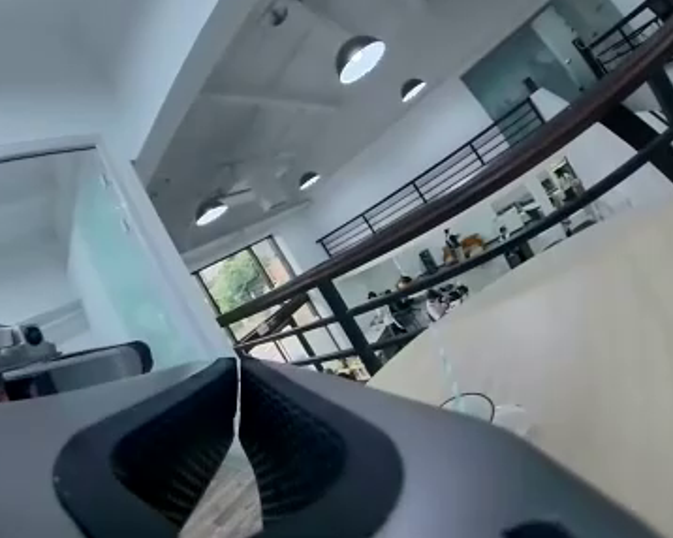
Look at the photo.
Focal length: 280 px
I need to know: is the surface at (491,113) over 2.6 meters from the camera? (yes/no)
Yes.

I need to know: is the surface at (476,262) over 0.7 meters from the camera? (yes/no)
Yes.

I need to know: is the surface at (292,155) over 9 meters from the camera? (yes/no)
No.

I need to know: is the surface at (431,110) over 8 meters from the camera? (yes/no)
No.

